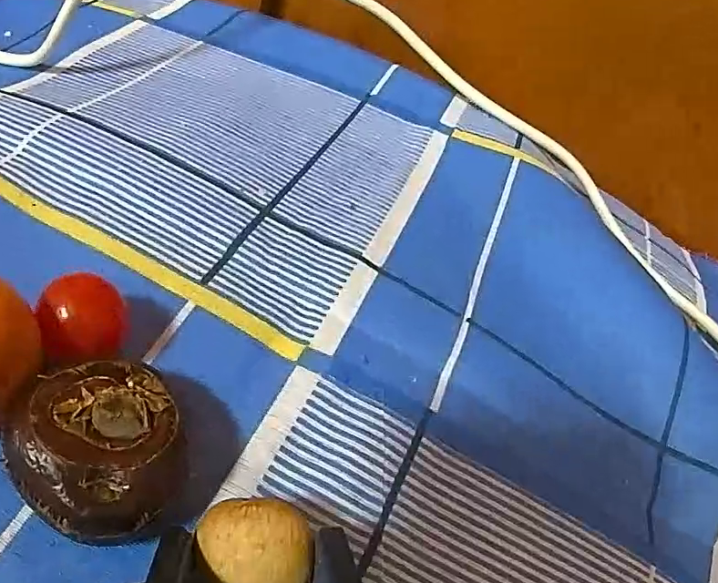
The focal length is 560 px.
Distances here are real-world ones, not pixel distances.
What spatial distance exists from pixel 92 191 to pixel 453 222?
0.455ft

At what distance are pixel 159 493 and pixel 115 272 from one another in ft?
0.257

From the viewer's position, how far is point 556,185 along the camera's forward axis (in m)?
0.252

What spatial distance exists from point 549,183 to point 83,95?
211 mm

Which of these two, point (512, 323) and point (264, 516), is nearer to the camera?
point (264, 516)

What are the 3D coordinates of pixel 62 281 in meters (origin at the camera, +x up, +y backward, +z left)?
(0.005, -0.127, 0.074)

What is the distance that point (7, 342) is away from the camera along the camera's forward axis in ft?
0.334

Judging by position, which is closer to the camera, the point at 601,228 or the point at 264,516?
the point at 264,516

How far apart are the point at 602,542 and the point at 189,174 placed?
0.189m

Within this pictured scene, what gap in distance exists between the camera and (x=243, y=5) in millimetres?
338

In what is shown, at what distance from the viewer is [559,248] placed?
0.752 ft

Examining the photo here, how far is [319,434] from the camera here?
0.145m

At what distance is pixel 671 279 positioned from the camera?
0.275 metres

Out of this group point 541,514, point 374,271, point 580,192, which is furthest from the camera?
point 580,192

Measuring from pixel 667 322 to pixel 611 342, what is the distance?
0.030 metres

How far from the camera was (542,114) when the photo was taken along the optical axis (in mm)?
322

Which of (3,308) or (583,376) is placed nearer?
(3,308)

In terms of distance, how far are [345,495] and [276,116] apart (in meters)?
0.170

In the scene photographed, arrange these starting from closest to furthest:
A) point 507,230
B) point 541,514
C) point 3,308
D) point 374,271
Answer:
point 3,308, point 541,514, point 374,271, point 507,230

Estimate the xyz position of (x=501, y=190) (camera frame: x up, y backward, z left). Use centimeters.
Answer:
(4.6, -24.6, -6.5)

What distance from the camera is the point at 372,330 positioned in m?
0.176

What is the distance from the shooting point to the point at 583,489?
0.541 feet

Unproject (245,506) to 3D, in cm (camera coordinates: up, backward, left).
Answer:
(-4.5, -11.1, 2.3)
